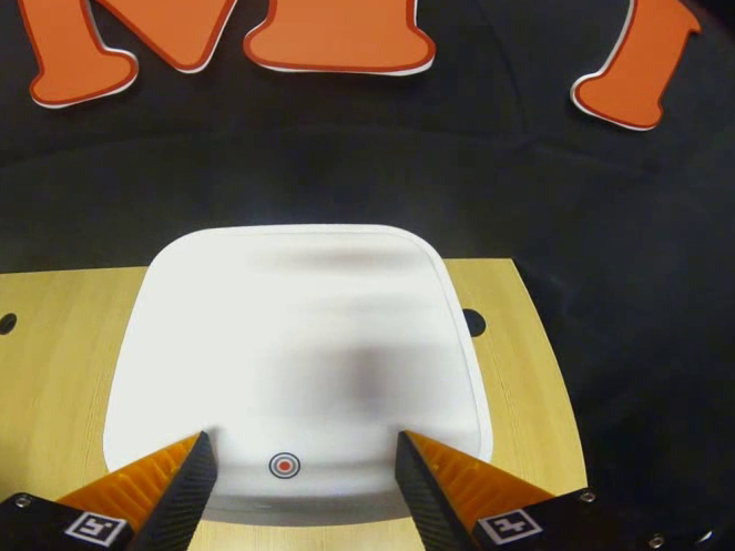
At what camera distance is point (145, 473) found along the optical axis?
0.279 ft

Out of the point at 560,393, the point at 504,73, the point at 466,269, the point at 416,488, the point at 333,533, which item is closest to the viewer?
the point at 416,488

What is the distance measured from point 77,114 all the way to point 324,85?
0.766 feet

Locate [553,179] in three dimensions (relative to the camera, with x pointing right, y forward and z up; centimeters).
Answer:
(23.9, 38.8, 13.6)

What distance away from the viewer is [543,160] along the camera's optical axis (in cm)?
35.9

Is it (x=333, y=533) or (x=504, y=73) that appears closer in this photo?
(x=504, y=73)

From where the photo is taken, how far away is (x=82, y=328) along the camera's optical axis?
1.418 ft

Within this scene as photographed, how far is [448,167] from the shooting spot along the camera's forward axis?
1.206 feet

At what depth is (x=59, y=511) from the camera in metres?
0.04

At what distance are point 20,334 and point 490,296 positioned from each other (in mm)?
816

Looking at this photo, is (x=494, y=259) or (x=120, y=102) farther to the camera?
(x=494, y=259)

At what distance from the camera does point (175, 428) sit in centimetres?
13.3

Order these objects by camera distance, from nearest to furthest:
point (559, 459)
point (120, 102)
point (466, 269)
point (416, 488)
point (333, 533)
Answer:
1. point (416, 488)
2. point (120, 102)
3. point (333, 533)
4. point (559, 459)
5. point (466, 269)

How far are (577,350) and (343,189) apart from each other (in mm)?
582

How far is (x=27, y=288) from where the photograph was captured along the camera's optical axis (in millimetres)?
452

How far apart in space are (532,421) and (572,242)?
311 millimetres

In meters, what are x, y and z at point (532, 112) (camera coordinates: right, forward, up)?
(0.175, 0.296, 0.184)

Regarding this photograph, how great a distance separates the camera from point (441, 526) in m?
0.07

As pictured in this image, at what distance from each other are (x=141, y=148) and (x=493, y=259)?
532 mm

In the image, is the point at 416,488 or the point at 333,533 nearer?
the point at 416,488

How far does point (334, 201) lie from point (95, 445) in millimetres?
488

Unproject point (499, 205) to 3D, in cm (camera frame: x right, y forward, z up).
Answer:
(17.5, 43.4, 10.3)

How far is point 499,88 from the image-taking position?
270 millimetres
